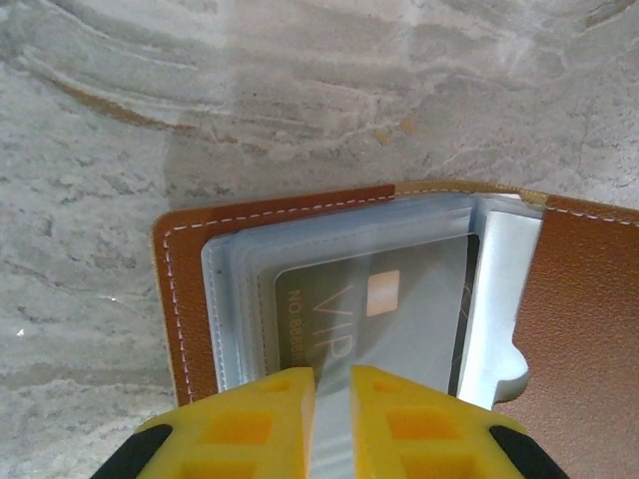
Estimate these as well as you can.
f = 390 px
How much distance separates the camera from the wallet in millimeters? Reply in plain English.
In this image, the depth of the wallet is roughly 95 mm.
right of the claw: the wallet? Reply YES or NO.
YES
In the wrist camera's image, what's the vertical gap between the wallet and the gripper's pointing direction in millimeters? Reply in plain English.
Seen from the wrist camera, the wallet sits off the gripper axis vertically, at 9 mm up.
